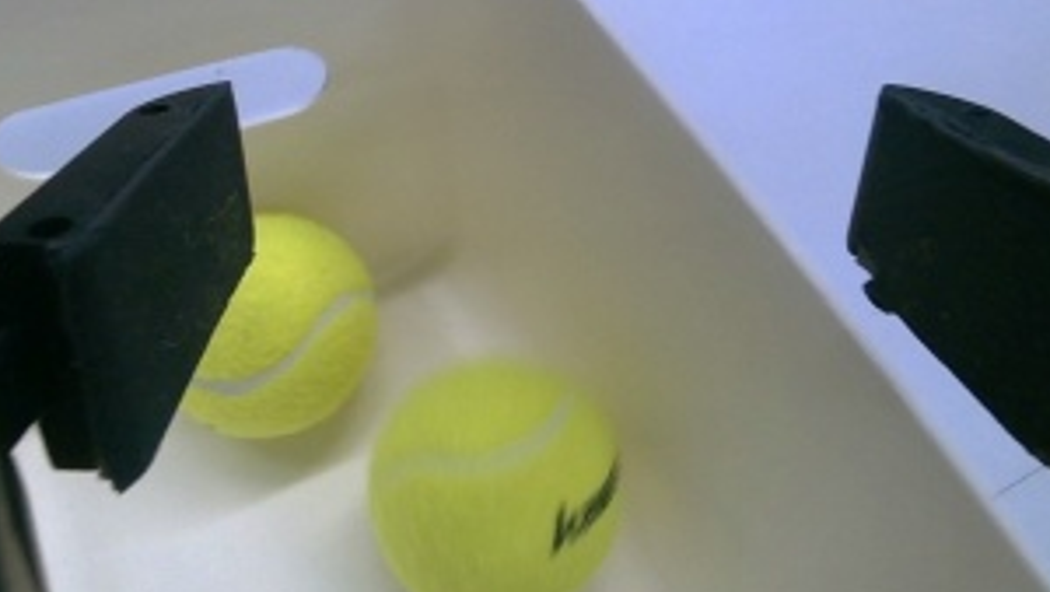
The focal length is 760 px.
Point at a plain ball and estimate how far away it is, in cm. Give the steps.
Position in the image: (288, 334)
Edge pixels: (255, 435), (335, 234)
Span in the image = sqrt((335 - 255)^2 + (435 - 234)^2) = 216 px
True span: about 6.2 cm
Distance = focal length * true span / span in the image = 760 * 6.2 / 216 = 21.8 cm
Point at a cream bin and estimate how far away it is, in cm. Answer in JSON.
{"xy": [740, 352], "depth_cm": 15.4}
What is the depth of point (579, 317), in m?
0.215
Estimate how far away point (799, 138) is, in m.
0.353
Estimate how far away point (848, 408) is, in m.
0.132
